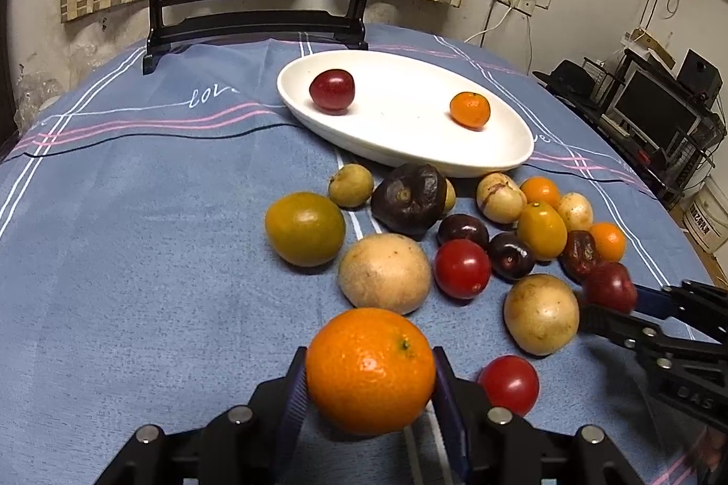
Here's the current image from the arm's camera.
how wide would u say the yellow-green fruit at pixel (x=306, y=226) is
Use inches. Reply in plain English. The real-world width of the yellow-green fruit at pixel (x=306, y=226) is close to 1.5 inches.
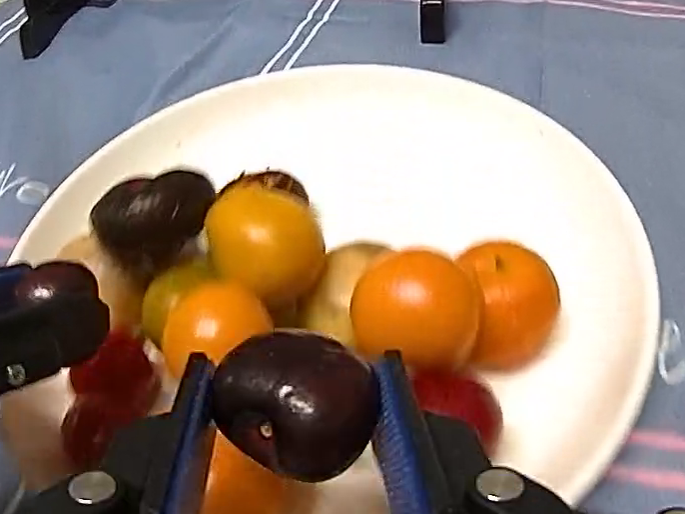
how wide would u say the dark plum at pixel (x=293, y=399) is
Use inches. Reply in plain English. The real-world width of the dark plum at pixel (x=293, y=399) is close to 1.2 inches.
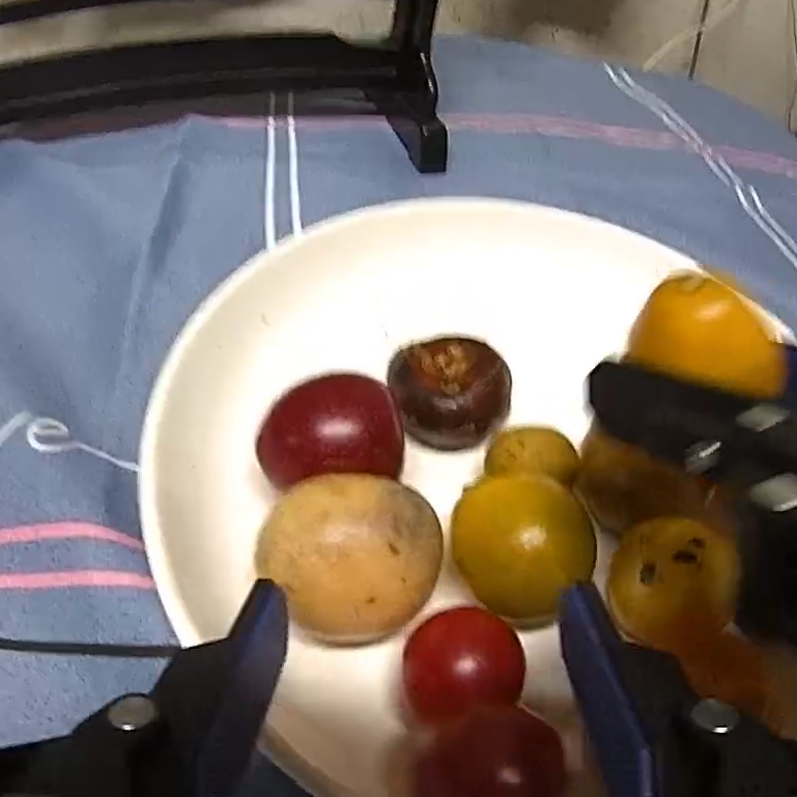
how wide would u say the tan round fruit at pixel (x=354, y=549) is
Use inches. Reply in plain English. The real-world width of the tan round fruit at pixel (x=354, y=549) is close to 1.6 inches.
